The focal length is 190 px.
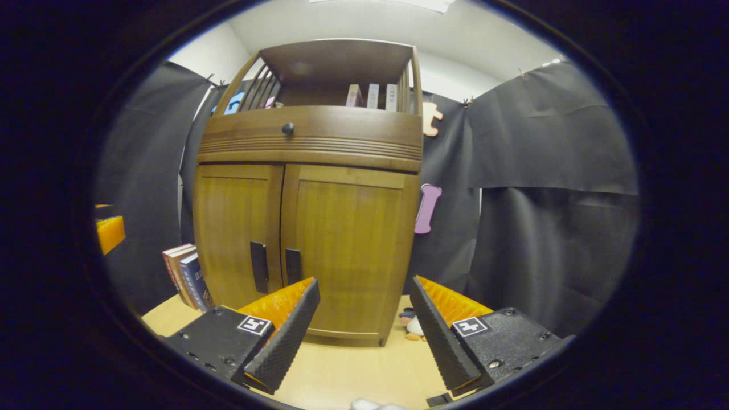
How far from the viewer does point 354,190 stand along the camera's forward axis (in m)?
0.360

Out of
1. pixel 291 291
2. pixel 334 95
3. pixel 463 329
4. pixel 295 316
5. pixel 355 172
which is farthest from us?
pixel 334 95

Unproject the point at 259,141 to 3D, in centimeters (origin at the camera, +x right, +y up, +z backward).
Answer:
(-23.8, 17.3, -33.3)

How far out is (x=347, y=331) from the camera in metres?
0.411

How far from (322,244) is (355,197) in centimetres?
13.2

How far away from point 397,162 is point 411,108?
1.010 feet

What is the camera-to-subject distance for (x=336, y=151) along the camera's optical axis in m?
0.350

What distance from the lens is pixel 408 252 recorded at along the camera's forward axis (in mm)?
380

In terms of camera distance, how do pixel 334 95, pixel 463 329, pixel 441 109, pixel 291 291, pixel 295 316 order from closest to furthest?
pixel 463 329
pixel 295 316
pixel 291 291
pixel 334 95
pixel 441 109

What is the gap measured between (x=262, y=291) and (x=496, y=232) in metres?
1.005

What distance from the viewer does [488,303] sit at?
2.150 ft

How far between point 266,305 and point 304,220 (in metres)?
0.282

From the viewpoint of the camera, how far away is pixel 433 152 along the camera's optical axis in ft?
3.207

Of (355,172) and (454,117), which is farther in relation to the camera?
(454,117)

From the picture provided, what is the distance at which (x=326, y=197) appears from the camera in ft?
1.177

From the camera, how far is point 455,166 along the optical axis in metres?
1.006

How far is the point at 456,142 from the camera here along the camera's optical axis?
1.002 meters

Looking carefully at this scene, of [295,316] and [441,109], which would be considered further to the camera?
[441,109]

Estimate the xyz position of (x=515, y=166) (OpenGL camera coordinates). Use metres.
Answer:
(0.704, 0.228, -0.616)

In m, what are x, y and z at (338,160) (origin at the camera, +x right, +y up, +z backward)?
(-0.054, 0.110, -0.351)

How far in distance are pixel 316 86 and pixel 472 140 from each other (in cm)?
101.1

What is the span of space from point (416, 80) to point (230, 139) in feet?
1.747

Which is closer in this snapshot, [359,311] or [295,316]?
[295,316]
